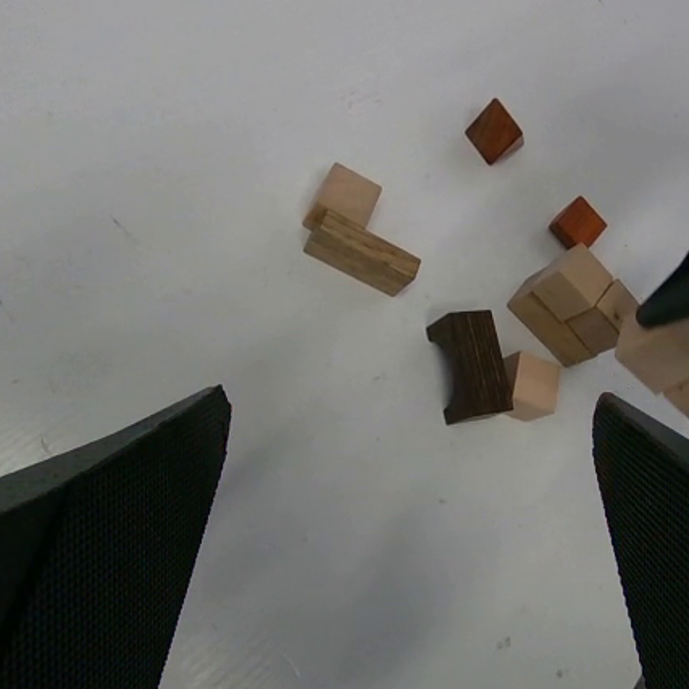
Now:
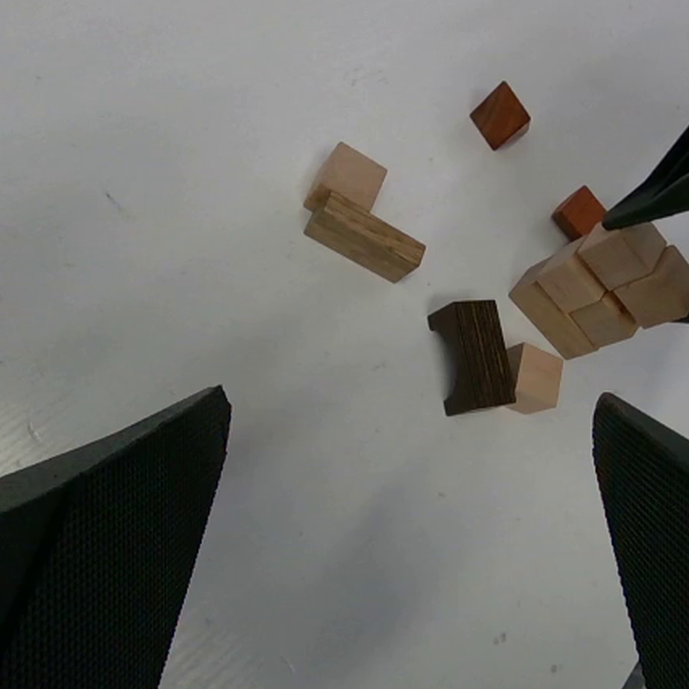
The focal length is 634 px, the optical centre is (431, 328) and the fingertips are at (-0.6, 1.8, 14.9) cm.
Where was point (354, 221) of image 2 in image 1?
[349, 237]
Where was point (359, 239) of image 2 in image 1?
[355, 255]
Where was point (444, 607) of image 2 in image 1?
[449, 613]
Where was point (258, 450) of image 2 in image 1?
[261, 460]
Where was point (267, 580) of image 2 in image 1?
[272, 585]
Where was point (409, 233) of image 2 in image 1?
[404, 247]
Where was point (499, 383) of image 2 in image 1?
[496, 391]
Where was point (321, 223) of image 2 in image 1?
[318, 240]
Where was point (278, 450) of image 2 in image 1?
[280, 460]
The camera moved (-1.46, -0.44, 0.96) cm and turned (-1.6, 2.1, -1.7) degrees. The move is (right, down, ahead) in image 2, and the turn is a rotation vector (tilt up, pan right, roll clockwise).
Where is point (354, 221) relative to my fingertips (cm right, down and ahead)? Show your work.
In image 1: (349, 237)
Lens distortion: small
With the camera's turn undone = (349, 237) rotated by (1.6, -2.1, 1.7) degrees = (328, 216)
Disparity in x = 328 - 354 = -26 px
Pixels from centre = 328 - 431 = -103 px
Depth = (focal length * move right - pixels from centre * move ahead) / disparity = (634 * (-1.46) - (-103) * 0.96) / (-26) = (-925.64 - (-98.88)) / (-26) = -826.76 / (-26) = 31.8 cm
Right of the camera = (x - centre x) * depth / focal length = (354 - 431) * 31.8 / 634 = -3.9 cm
Down from the camera = (y - centre y) * depth / focal length = (221 - 328) * 31.8 / 634 = -5.4 cm
From the fingertips = (right, down, depth) - fingertips = (-3.9, -5.4, 31.8) - (-0.6, 1.8, 14.9) = (-3.3, -7.2, 16.9) cm
Between the fingers? no
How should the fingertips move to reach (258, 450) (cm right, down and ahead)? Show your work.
In image 1: (261, 460)
Lens distortion: small
With the camera's turn undone = (261, 460) rotated by (1.6, -2.1, 1.7) degrees = (233, 437)
Disparity in x = 233 - 258 = -25 px
Pixels from centre = 233 - 431 = -198 px
Depth = (focal length * move right - pixels from centre * move ahead) / disparity = (634 * (-1.46) - (-198) * 0.96) / (-25) = (-925.64 - (-190.08)) / (-25) = -735.56 / (-25) = 29.4 cm
Right of the camera = (x - centre x) * depth / focal length = (258 - 431) * 29.4 / 634 = -8.0 cm
Down from the camera = (y - centre y) * depth / focal length = (450 - 328) * 29.4 / 634 = 5.7 cm
From the fingertips = (right, down, depth) - fingertips = (-8.0, 5.7, 29.4) - (-0.6, 1.8, 14.9) = (-7.4, 3.9, 14.5) cm
Between the fingers? no
